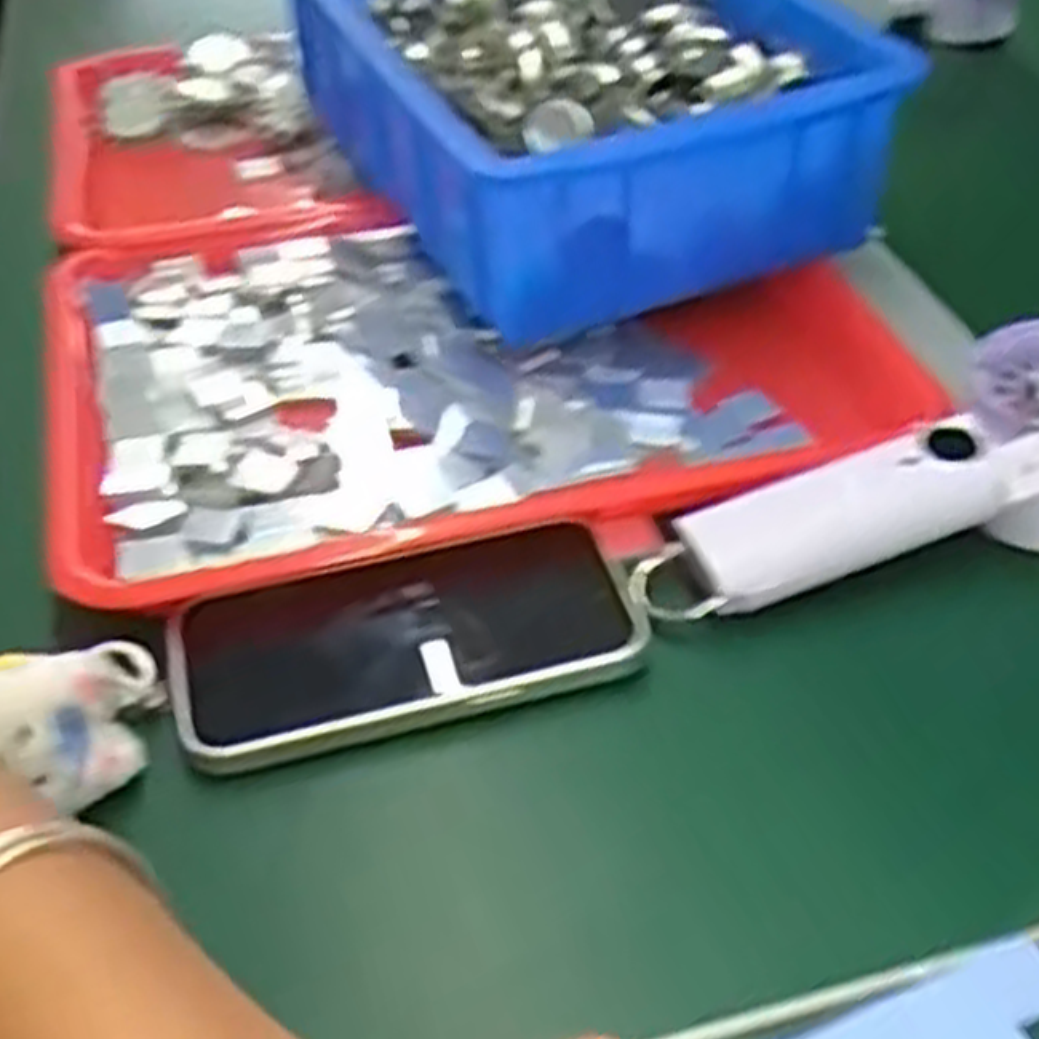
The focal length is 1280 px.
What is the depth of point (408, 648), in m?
0.417
